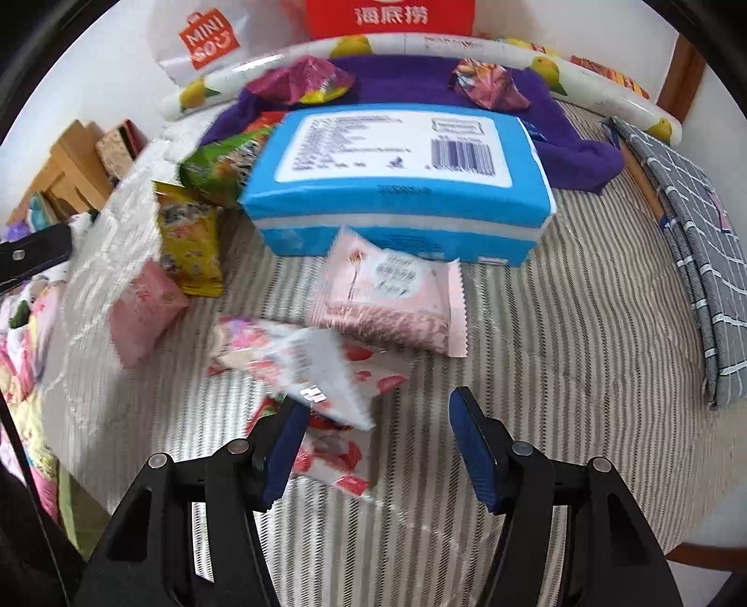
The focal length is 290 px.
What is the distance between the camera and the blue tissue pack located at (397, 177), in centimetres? 11.7cm
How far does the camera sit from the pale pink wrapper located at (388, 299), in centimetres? 13.9cm
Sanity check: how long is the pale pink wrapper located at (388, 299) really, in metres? 0.078m
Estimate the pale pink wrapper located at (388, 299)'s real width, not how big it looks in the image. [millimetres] 46mm
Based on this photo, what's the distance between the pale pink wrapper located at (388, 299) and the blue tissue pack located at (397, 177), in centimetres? 5.8cm
